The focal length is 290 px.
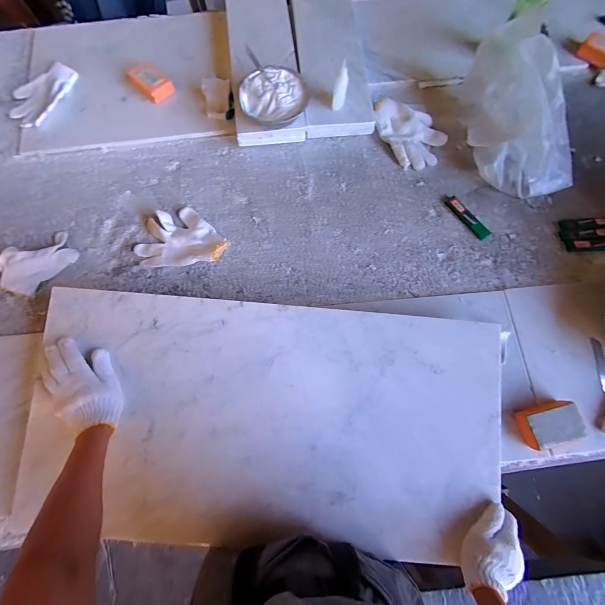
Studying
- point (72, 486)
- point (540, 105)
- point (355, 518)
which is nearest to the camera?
point (72, 486)

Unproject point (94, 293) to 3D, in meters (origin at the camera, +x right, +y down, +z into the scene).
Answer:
(-0.368, -0.017, 0.506)

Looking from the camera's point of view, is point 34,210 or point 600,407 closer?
point 600,407

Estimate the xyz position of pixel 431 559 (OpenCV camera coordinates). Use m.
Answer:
(0.205, 0.409, 0.481)

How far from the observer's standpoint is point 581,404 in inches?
21.09

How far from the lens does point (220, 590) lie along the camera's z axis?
38.5cm

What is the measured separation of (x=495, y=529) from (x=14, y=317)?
0.935 metres

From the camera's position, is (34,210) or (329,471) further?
(34,210)

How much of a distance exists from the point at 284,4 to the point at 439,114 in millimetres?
486

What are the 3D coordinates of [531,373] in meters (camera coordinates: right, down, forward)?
(0.421, 0.130, 0.552)

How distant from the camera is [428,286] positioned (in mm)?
600

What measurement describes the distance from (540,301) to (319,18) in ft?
2.719

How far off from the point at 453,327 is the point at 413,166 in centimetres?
38.2

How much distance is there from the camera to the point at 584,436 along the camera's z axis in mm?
501

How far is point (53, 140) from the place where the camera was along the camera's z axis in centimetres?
65.8

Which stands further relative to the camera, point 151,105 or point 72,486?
point 151,105

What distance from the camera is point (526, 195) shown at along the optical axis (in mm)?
647

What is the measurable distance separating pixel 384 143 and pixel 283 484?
2.420ft

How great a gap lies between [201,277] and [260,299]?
131mm

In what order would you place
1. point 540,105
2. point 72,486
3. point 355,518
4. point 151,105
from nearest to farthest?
point 72,486
point 355,518
point 540,105
point 151,105

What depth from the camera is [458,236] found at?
630 millimetres

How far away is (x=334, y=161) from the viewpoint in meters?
0.671

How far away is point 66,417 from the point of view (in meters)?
0.451
